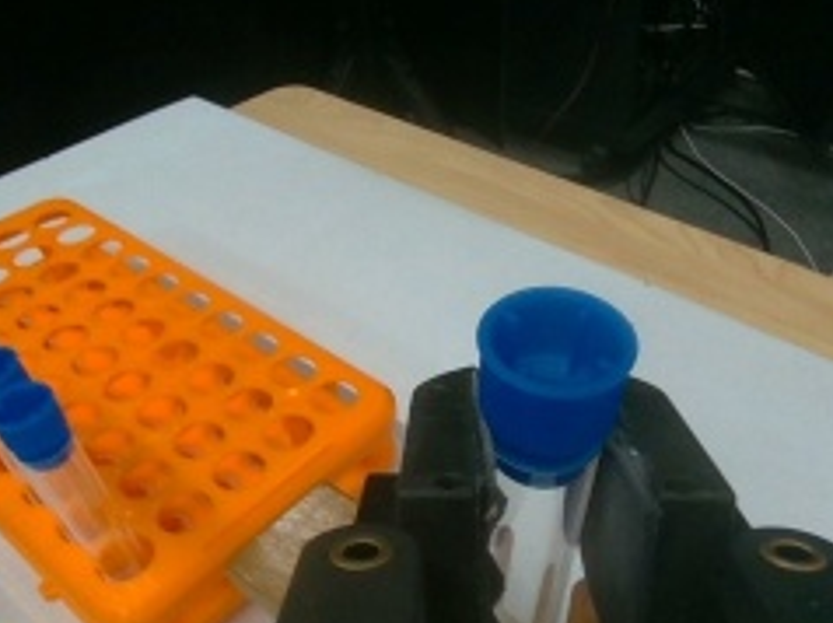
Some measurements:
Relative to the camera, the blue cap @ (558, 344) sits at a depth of 8 cm.
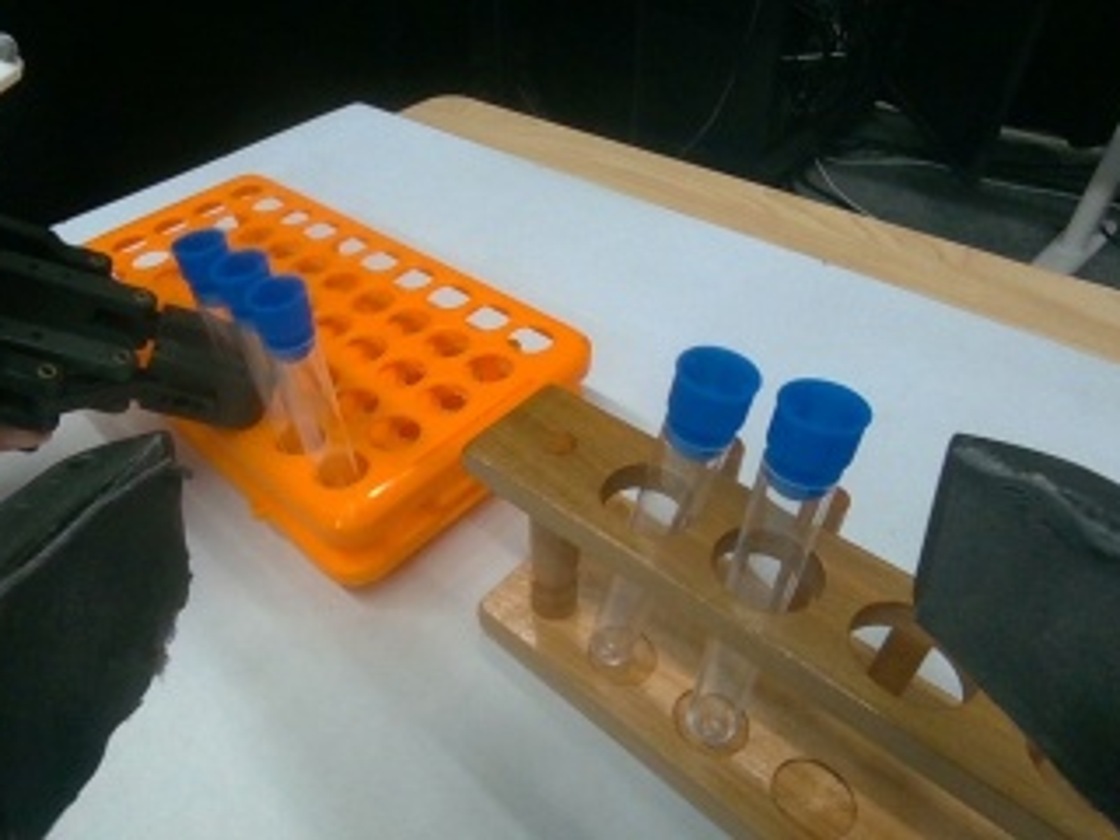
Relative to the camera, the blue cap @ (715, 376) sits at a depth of 15 cm.
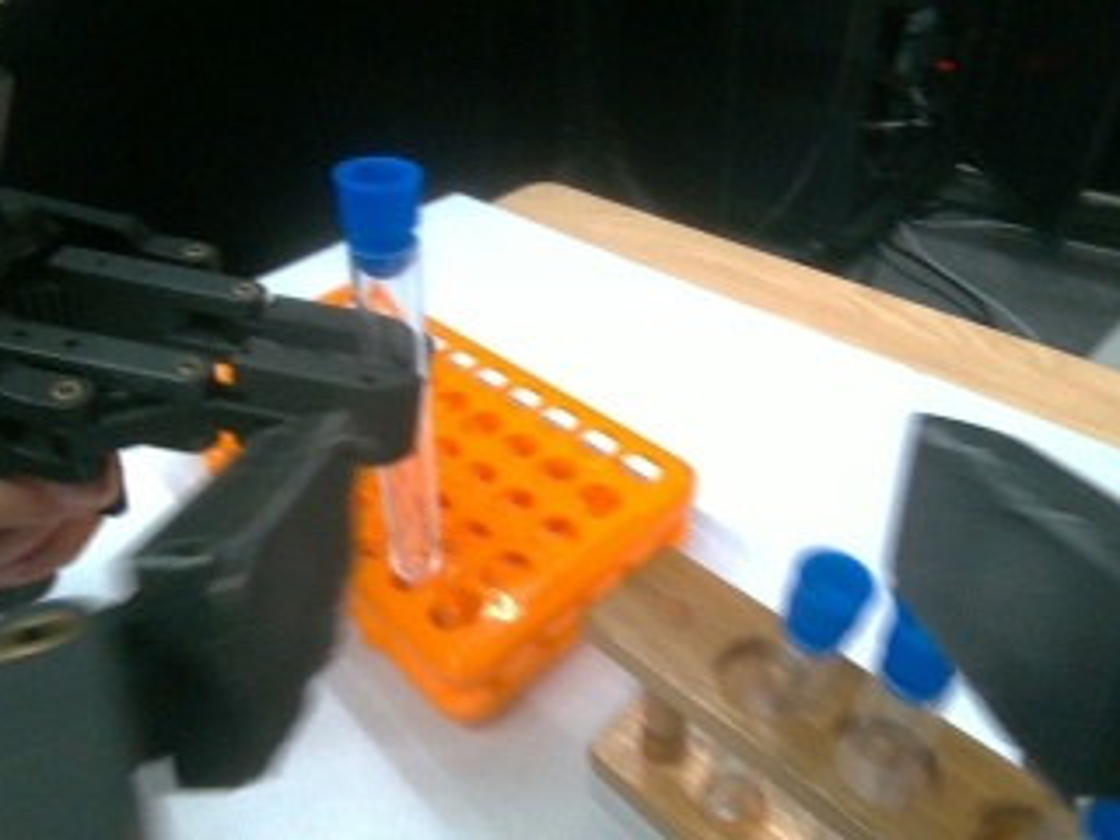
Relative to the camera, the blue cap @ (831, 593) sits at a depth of 15 cm.
